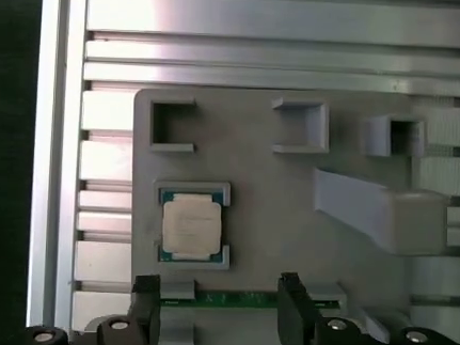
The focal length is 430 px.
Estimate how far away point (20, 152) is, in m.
1.181
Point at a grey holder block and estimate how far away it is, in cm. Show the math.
Location: (405, 222)
Opposite edges: (373, 242), (384, 186)
Size in pixels = √((384 - 373)² + (242 - 186)²) = 57 px
Real size ≈ 2.7 cm
Distance = focal length · real size / size in pixels = 430 · 2.7 / 57 = 20.4 cm
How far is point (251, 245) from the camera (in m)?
0.328
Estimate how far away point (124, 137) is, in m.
0.340
